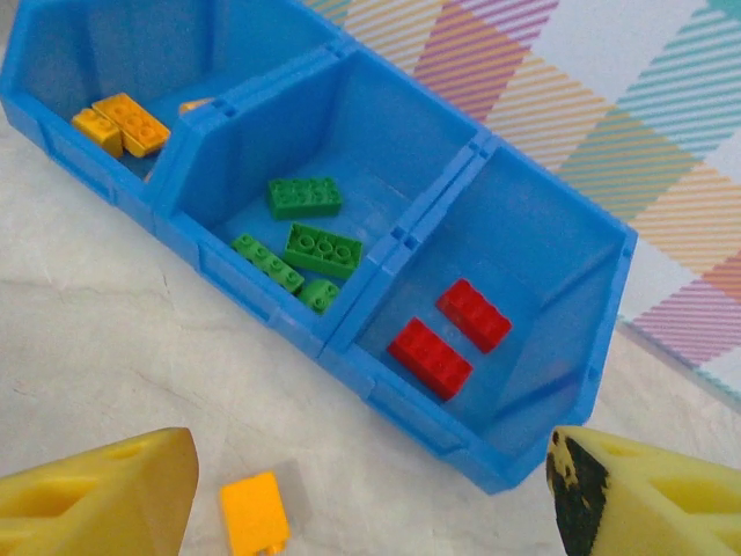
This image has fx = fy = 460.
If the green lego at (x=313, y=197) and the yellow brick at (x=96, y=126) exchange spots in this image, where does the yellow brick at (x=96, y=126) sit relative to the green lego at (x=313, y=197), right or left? right
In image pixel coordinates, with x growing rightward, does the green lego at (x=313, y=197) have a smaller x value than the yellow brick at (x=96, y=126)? no
